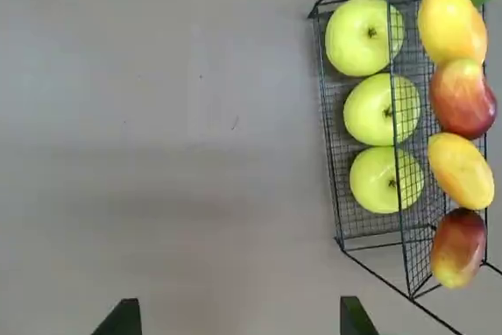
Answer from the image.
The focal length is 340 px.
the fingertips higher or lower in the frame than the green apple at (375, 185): Lower
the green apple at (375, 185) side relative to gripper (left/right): Right
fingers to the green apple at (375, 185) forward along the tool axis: 365 mm
